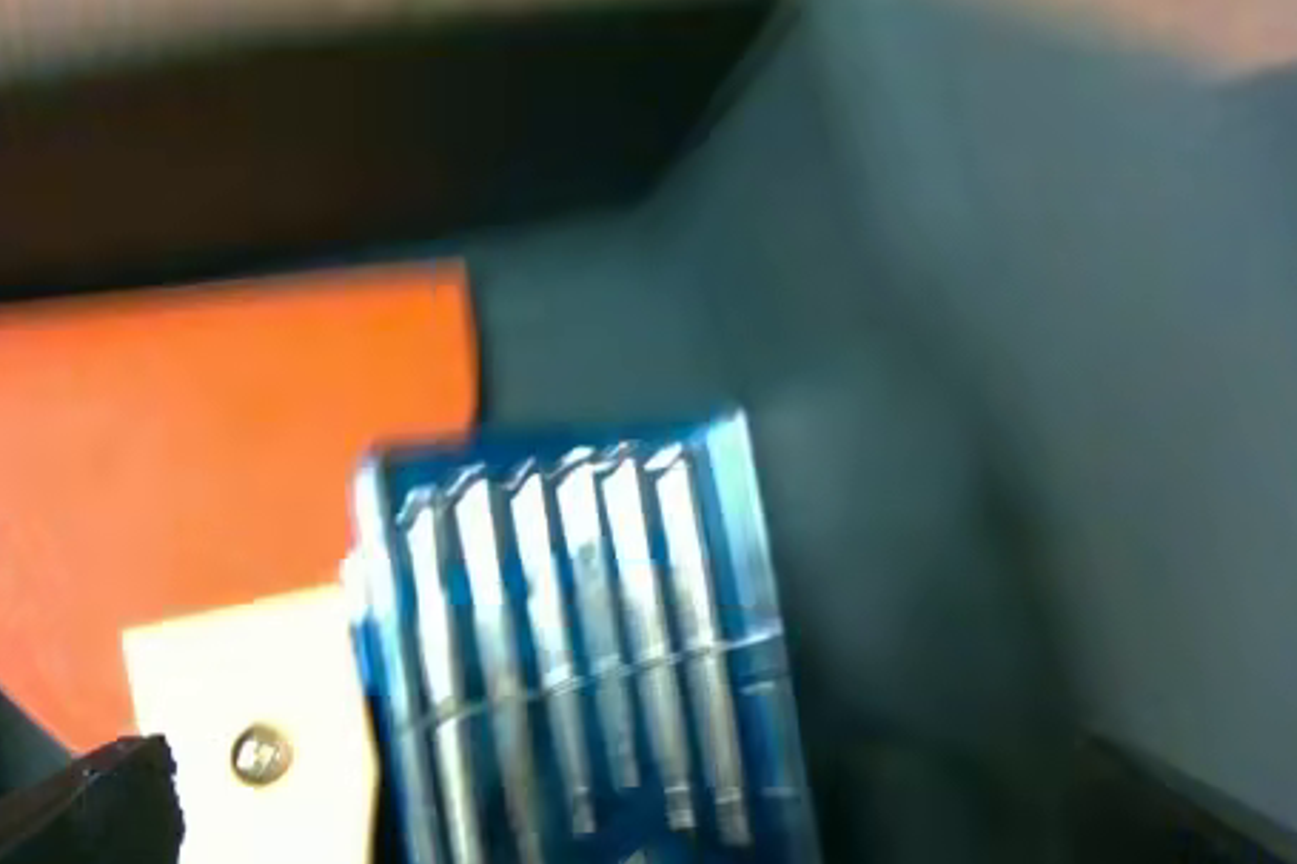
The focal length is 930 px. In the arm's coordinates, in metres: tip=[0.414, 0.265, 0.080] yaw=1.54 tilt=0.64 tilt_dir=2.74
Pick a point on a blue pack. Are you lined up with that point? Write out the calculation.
Blue pack: at (574, 677)
Spot straight below the gripper: (494, 727)
Error right in the picture ~ 0.016 m
Error up in the picture ~ 0.009 m
Picture right, in the arm's axes = (cos(yaw), sin(yaw)) = (cos(1.54), sin(1.54)) = (0.031, 1.000)
Picture up, in the arm's axes = (-sin(yaw), cos(yaw)) = (-1.000, 0.031)
Move = error right * picture right + error up * picture up = 0.016 * (0.031, 1.000) + 0.009 * (-1.000, 0.031) = (-0.009, 0.016) m
Goal = tip + move = (0.414, 0.265) + (-0.009, 0.016) = (0.405, 0.281) m
Distance to move = sqrt((-0.009)**2 + 0.016**2) = 0.018 m
Lined up (within 0.02 m)? 0.018 < 0.02, so yes
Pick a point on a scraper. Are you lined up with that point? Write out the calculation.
Scraper: at (161, 454)
Spot straight below the gripper: (494, 727)
Error right in the picture ~ -0.062 m
Error up in the picture ~ 0.048 m
Picture right, in the arm's axes = (cos(yaw), sin(yaw)) = (cos(1.54), sin(1.54)) = (0.031, 1.000)
Picture up, in the arm's axes = (-sin(yaw), cos(yaw)) = (-1.000, 0.031)
Move = error right * picture right + error up * picture up = -0.062 * (0.031, 1.000) + 0.048 * (-1.000, 0.031) = (-0.050, -0.061) m
Goal = tip + move = (0.414, 0.265) + (-0.050, -0.061) = (0.364, 0.204) m
Distance to move = sqrt((-0.050)**2 + (-0.061)**2) = 0.079 m
Lined up (within 0.02 m)? 0.079 >= 0.02, so no
